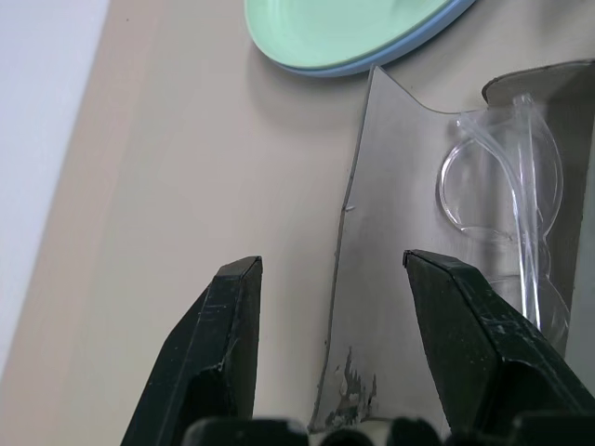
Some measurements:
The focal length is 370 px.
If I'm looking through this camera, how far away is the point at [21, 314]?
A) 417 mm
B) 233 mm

A) 417 mm

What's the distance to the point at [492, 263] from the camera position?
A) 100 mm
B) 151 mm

B) 151 mm

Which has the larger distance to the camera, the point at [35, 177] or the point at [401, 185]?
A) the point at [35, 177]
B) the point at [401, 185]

A) the point at [35, 177]

